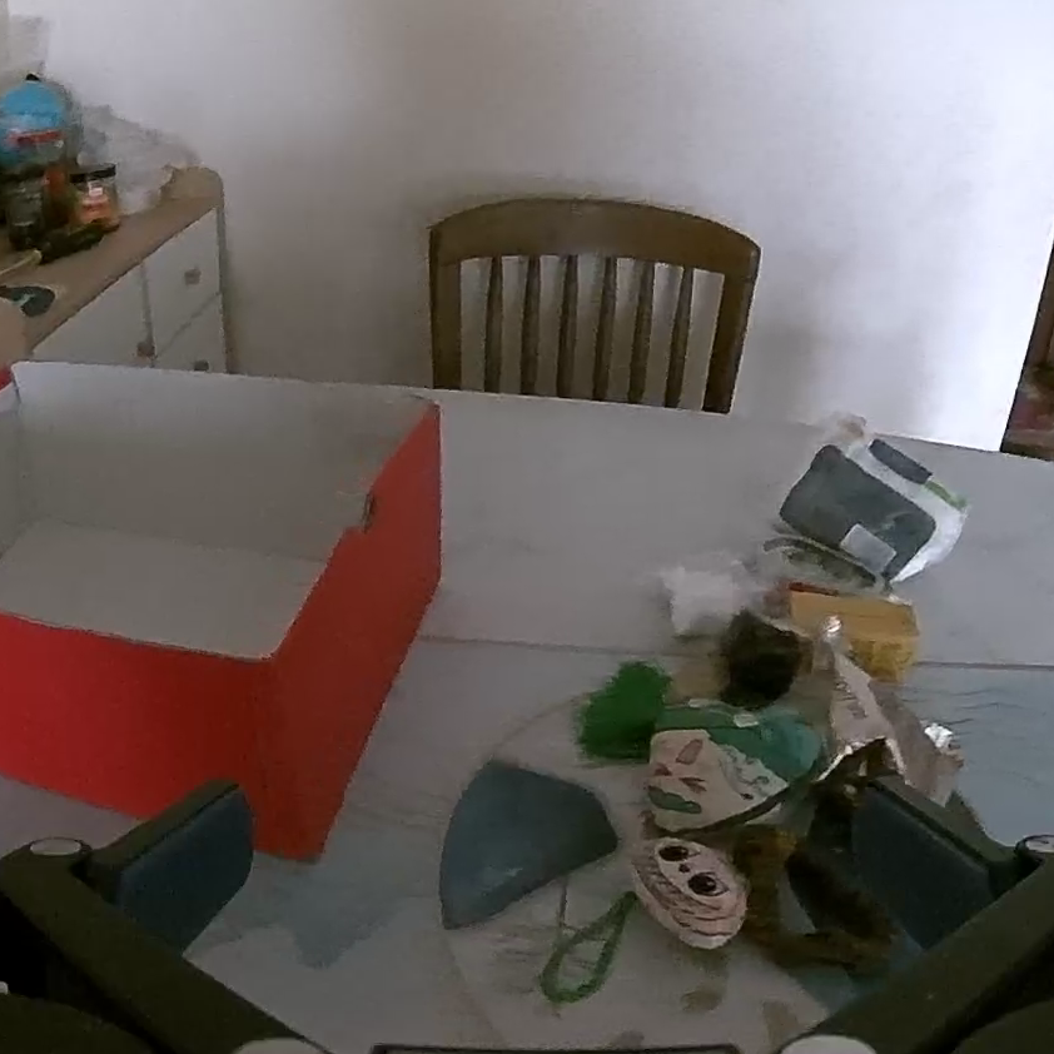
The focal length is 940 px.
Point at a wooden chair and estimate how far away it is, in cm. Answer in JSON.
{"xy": [588, 307], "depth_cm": 128.1}
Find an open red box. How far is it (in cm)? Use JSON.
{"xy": [128, 680], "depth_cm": 30.1}
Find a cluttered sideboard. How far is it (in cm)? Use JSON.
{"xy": [66, 257], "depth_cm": 93.6}
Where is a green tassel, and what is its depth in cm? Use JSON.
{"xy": [622, 712], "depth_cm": 42.8}
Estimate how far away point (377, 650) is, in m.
0.41
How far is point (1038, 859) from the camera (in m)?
0.09
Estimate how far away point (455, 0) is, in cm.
108.9
